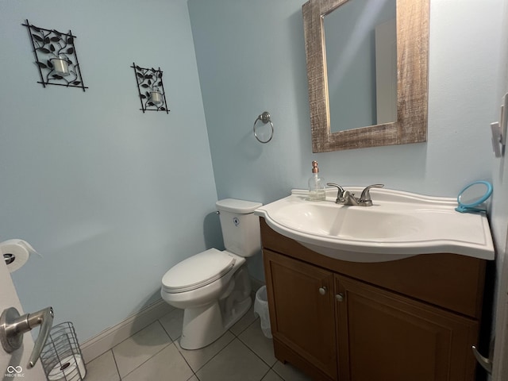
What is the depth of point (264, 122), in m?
1.314
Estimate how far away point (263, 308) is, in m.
1.324
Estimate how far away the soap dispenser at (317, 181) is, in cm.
110.8
